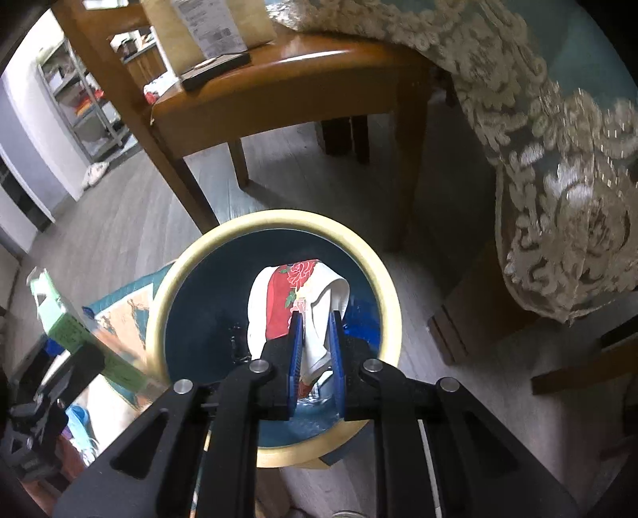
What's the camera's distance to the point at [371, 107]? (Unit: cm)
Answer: Its depth is about 23.9 centimeters.
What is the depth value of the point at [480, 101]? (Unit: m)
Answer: 0.141 meters or so.
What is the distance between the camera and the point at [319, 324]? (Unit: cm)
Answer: It's 12.0 centimeters away.
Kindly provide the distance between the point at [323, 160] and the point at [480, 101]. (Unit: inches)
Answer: Around 24.9 inches, point to point.
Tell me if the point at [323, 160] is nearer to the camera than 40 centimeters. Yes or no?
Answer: no
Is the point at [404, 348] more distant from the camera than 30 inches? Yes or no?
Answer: no
